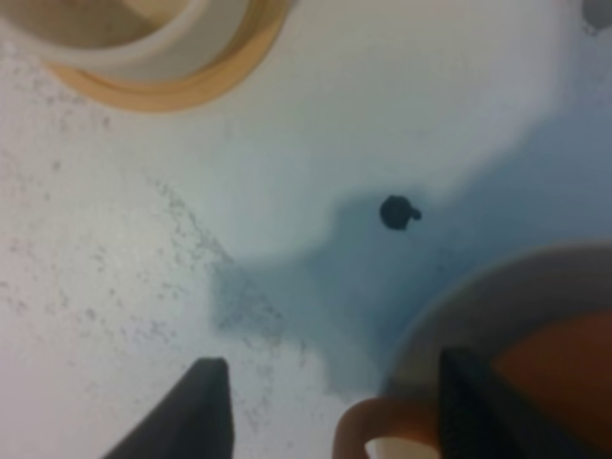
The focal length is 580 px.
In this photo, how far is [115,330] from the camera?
16.8 centimetres

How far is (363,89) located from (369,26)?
0.051 feet

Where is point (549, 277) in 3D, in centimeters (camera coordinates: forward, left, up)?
(15.9, -6.5, -1.3)

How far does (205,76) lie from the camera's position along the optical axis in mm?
151

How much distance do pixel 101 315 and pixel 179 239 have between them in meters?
0.03

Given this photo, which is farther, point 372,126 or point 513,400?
point 372,126

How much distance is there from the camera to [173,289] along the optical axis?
0.17 m

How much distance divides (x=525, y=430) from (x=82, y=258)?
125mm

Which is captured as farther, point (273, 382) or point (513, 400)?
point (273, 382)

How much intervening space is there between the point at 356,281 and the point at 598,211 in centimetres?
6.6

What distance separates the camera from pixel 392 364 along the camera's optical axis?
0.543 feet

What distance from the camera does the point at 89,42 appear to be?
0.14 m

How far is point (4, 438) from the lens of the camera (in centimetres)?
17.6

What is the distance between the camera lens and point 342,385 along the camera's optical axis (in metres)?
0.17

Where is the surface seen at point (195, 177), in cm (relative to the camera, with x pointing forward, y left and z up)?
(15.9, 3.1, 1.5)

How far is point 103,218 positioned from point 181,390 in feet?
0.24

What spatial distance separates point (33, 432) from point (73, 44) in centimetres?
11.5

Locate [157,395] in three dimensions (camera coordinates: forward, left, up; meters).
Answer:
(0.171, 0.044, -0.048)

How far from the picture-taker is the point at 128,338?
168mm

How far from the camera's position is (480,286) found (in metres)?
0.16
